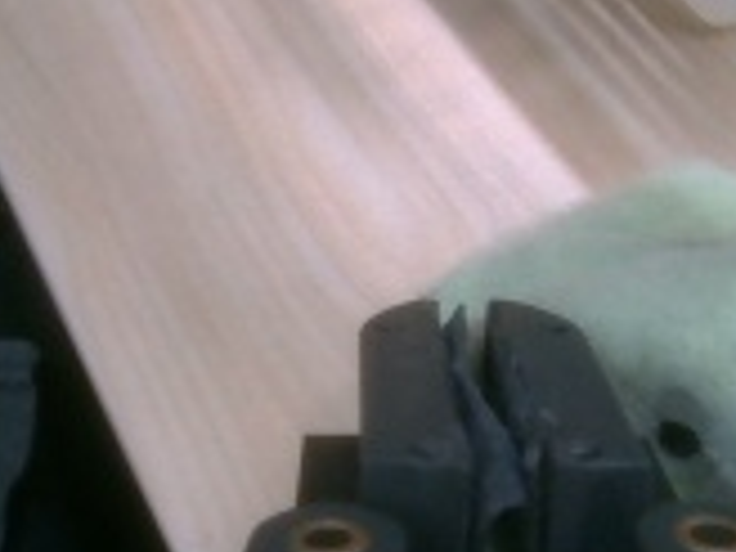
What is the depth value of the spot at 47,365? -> around 0.255 metres
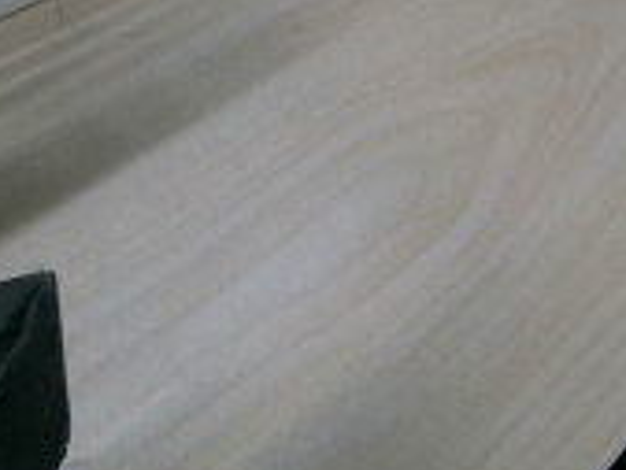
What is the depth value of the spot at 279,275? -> around 0.143 metres
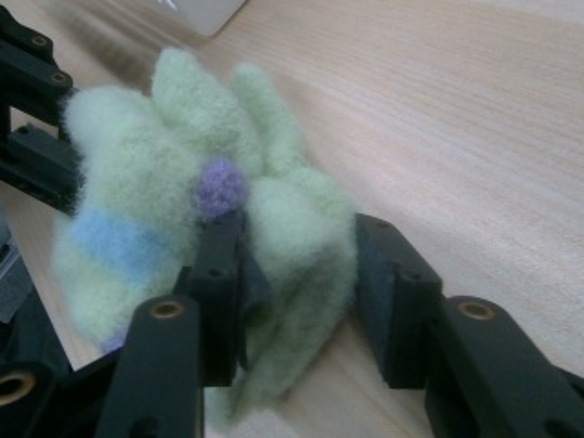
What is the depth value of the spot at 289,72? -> around 0.158 metres
